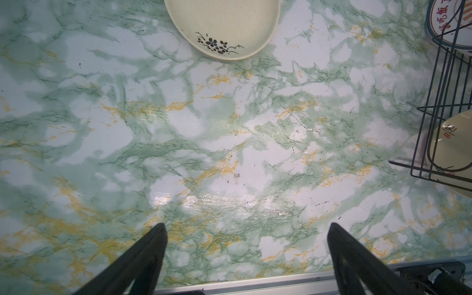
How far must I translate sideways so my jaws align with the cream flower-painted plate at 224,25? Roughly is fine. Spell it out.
left twenty-seven millimetres

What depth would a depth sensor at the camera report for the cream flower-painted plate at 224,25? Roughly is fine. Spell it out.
two hundred thirty millimetres

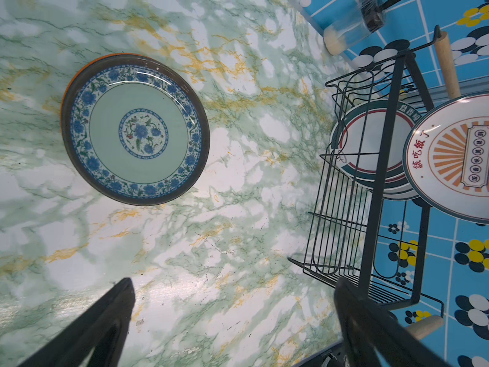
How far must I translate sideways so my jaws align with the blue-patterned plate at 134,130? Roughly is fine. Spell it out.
left one hundred seven millimetres

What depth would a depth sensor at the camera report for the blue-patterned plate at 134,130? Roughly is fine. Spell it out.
two hundred twenty-nine millimetres

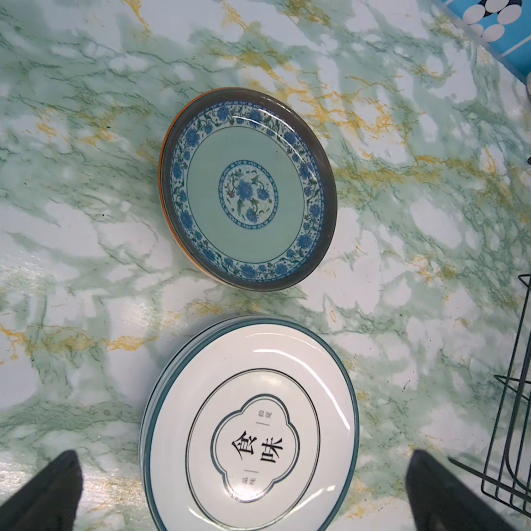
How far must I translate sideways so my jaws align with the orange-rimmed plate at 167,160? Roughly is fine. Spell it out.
left forty-nine millimetres

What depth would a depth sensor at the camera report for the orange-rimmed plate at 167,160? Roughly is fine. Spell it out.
two hundred thirty-five millimetres

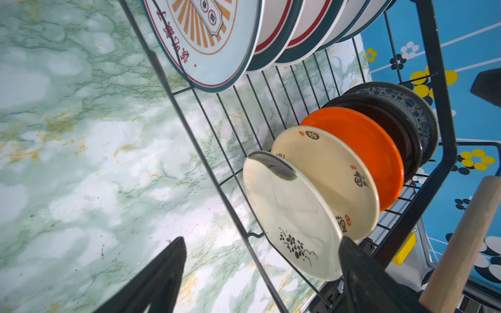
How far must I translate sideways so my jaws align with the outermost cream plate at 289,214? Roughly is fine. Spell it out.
right thirty-four millimetres

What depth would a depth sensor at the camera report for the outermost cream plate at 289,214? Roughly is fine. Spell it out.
one hundred ninety-four millimetres

